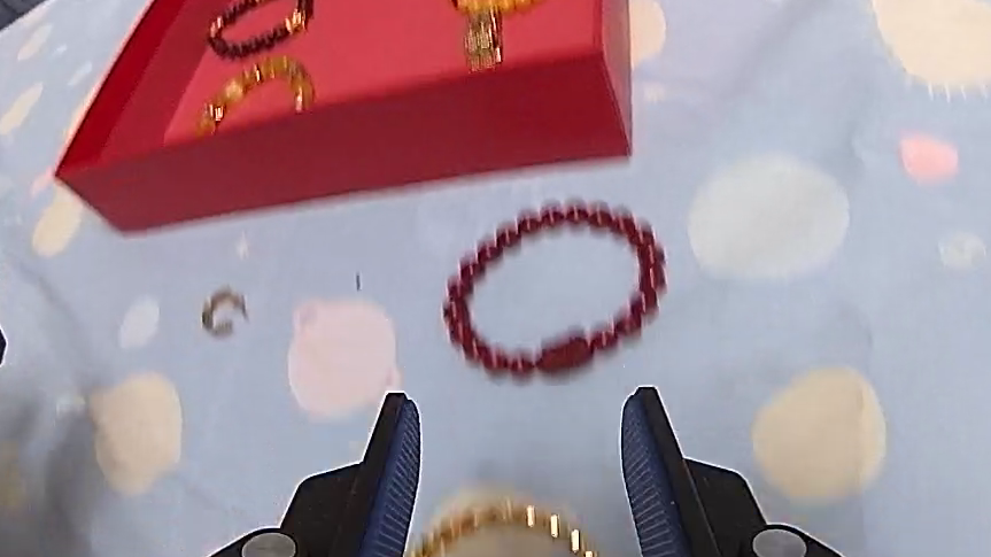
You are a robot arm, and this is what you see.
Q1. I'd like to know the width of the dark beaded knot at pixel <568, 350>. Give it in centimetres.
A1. Close to 6.7 centimetres.

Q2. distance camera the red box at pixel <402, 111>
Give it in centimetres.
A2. The red box at pixel <402, 111> sits about 21.6 centimetres away.

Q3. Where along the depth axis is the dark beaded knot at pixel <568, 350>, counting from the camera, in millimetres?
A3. That's 196 millimetres.

